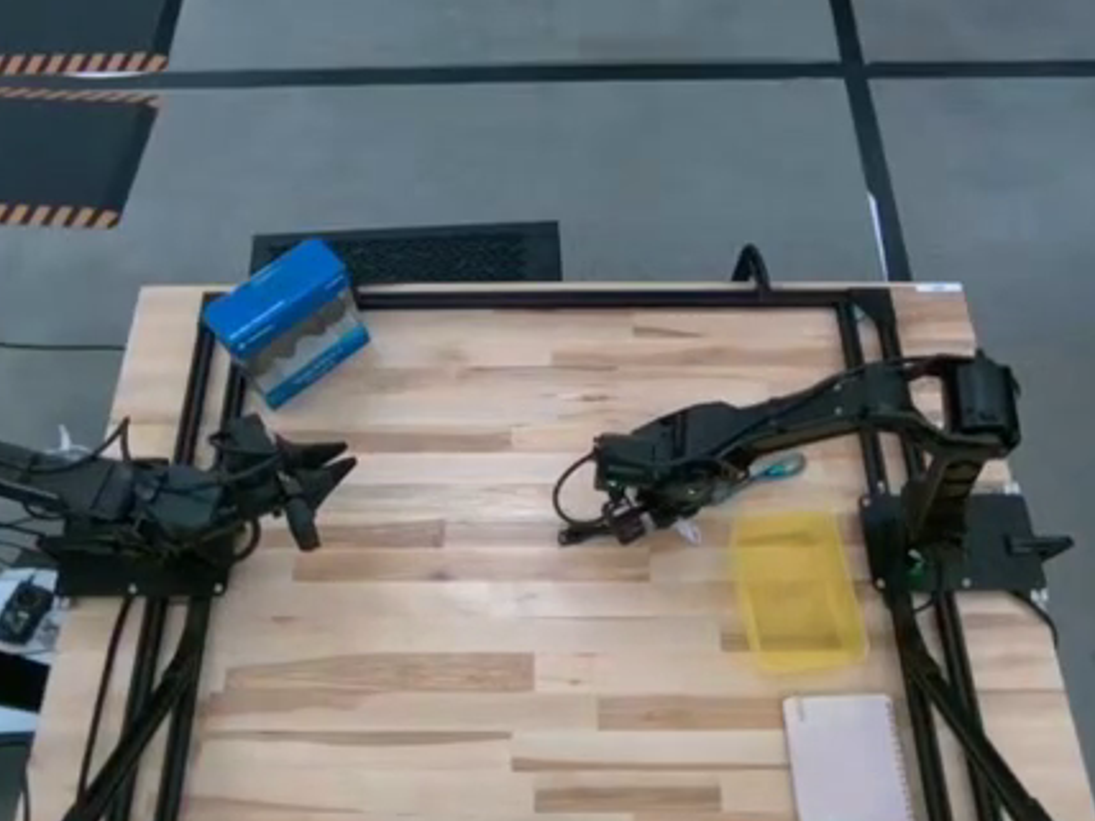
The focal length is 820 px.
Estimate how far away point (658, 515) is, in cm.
97.6
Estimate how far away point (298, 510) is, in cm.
83.1
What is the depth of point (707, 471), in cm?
80.3
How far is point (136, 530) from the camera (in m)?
0.80
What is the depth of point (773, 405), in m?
0.77
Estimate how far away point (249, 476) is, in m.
0.84
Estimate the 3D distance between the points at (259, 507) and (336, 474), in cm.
8.9
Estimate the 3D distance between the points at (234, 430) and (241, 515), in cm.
9.2
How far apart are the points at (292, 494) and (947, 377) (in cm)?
63.7
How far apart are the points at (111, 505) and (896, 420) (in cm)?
74.9
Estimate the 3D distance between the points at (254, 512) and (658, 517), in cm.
46.0
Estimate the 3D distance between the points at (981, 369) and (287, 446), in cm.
69.4
